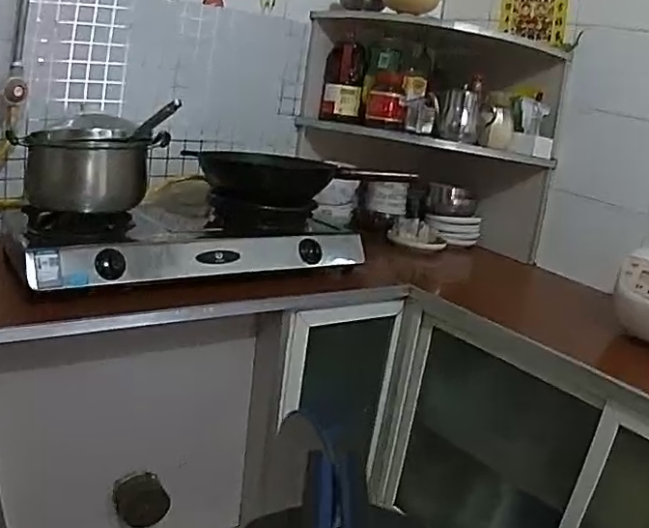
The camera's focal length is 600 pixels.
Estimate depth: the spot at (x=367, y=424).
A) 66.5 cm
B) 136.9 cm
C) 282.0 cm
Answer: B) 136.9 cm
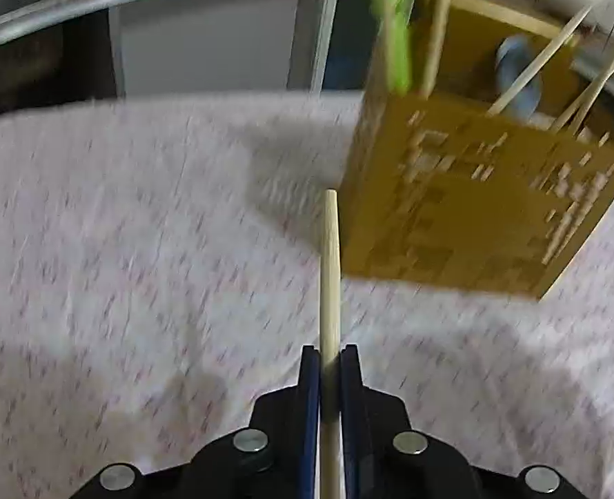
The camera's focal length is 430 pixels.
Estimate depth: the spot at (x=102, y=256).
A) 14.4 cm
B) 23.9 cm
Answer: B) 23.9 cm
